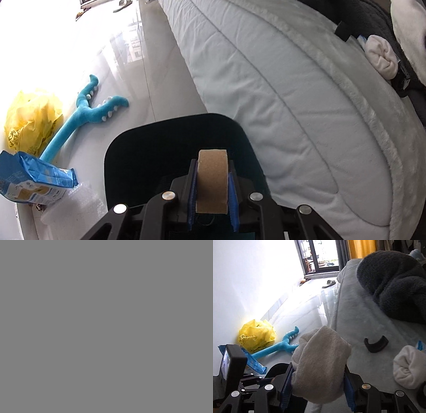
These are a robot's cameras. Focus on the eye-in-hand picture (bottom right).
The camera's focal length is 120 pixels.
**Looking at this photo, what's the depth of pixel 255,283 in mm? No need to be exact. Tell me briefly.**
Depth: 1055 millimeters.

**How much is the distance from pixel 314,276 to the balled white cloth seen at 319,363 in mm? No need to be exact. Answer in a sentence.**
I'd say 2232 millimeters.

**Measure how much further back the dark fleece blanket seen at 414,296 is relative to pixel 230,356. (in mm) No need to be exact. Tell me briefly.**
53 millimeters farther.

